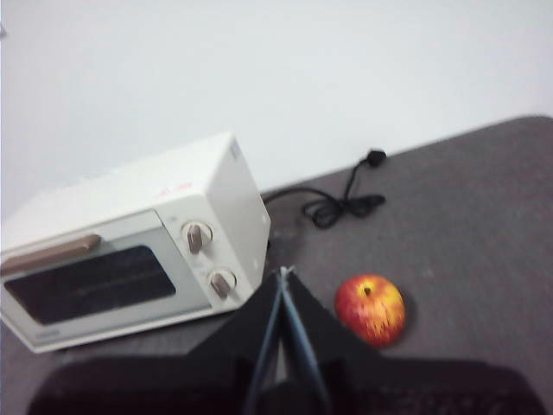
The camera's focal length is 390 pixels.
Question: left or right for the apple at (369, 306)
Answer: right

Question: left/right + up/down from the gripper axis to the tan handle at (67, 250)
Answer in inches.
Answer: 9.7 to the left, then 5.4 down

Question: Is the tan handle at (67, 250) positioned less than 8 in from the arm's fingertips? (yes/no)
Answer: no

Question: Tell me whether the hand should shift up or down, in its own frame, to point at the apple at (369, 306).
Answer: down

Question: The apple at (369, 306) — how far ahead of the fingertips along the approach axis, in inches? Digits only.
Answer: 8.9

